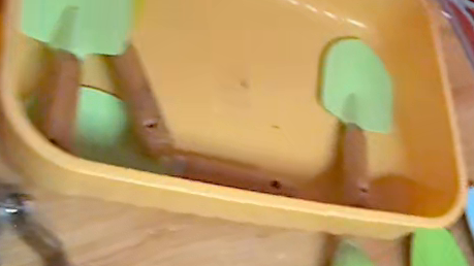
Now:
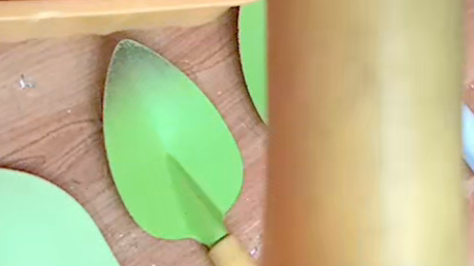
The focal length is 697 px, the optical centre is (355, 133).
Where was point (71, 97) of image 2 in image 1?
out of view
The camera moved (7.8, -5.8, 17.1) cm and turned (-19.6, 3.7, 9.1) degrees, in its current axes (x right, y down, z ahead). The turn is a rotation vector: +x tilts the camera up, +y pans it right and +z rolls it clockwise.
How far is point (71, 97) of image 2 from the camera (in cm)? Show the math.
Same point in image 1: out of view, so can't triangulate
Estimated depth ≈ 36.1 cm
